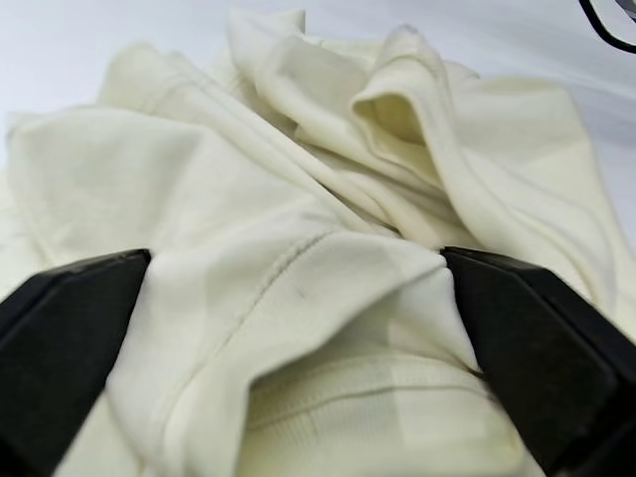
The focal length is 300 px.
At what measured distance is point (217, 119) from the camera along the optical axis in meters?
0.108

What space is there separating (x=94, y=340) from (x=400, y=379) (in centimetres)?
7.3

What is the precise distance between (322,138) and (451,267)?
0.193ft

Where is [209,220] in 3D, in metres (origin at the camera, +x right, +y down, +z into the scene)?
(-0.032, -0.009, 0.089)

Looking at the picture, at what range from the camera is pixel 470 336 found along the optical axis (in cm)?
7.8

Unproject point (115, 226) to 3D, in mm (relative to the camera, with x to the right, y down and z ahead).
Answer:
(-64, -8, 97)

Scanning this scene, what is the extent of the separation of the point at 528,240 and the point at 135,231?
0.383 ft

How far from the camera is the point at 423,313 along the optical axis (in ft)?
0.249

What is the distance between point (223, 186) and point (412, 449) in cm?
8.4

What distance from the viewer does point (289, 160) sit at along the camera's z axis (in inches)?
3.98

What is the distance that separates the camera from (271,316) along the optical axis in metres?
0.069

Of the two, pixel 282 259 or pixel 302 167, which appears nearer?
pixel 282 259

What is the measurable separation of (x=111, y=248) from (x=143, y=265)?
2.0cm

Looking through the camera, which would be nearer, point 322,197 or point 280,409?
point 280,409

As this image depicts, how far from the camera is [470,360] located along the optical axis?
2.97 inches

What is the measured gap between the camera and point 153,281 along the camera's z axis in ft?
0.268

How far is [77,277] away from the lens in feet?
0.218

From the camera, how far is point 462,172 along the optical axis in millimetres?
85

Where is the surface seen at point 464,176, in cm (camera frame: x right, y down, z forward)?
(4.2, -2.1, 8.4)

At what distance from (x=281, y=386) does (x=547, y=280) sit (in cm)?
6.2
